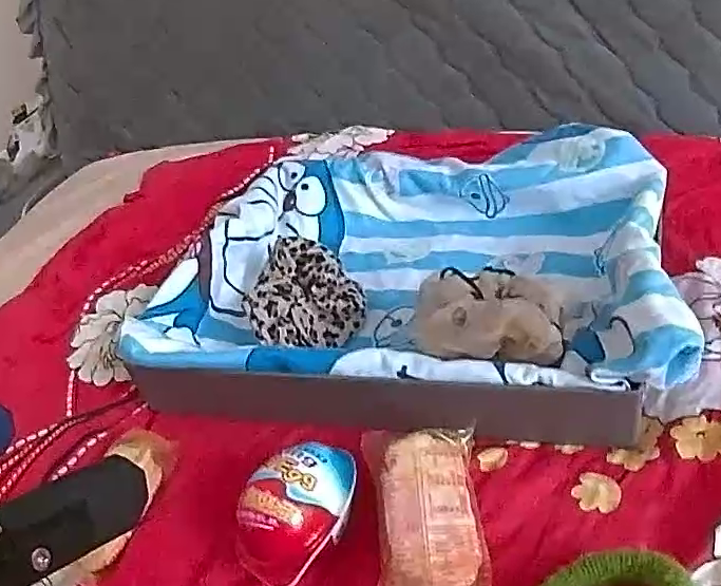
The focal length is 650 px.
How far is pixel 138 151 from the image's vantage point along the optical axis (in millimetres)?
835

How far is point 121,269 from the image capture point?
528 millimetres

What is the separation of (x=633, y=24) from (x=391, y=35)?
25.6cm

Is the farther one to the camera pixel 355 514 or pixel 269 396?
pixel 269 396

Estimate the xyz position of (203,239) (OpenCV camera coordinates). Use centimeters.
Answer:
(-11.1, -4.0, 44.7)

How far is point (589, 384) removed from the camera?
0.269 metres

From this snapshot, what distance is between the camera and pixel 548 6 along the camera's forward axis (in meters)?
0.610

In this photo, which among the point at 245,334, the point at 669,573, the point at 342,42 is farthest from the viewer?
the point at 342,42

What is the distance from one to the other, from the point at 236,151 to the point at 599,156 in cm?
40.1

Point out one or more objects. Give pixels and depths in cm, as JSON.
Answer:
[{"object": "egg", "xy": [296, 510], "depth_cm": 25.9}, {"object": "blue-and-white striped cloth", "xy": [501, 204], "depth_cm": 45.9}, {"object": "leopard-print scrunchie", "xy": [306, 294], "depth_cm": 40.8}, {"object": "grey tray", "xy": [396, 407], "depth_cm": 31.7}, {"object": "snack", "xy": [428, 526], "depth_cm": 24.6}]

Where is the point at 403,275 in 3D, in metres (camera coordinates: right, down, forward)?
(0.029, -0.012, 0.438)

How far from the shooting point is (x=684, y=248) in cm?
39.9

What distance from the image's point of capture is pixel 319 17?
70.3cm

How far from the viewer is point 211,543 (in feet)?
0.979

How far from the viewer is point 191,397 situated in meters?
0.372

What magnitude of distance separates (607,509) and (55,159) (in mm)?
1069

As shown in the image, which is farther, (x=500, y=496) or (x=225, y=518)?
(x=225, y=518)

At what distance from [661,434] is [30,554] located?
0.881 ft
